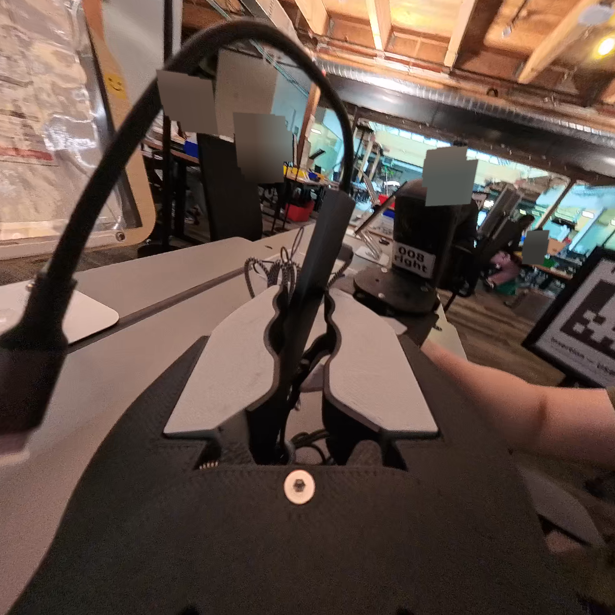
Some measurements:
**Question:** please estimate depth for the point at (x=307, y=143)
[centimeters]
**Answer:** 342.8

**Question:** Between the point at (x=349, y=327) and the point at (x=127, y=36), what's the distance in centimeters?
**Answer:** 589.2

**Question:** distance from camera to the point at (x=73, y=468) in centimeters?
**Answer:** 22.3

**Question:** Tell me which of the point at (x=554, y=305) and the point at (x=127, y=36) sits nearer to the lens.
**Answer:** point at (x=554, y=305)

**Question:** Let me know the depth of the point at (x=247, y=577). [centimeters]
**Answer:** 4.0

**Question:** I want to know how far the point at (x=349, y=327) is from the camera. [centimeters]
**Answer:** 9.8

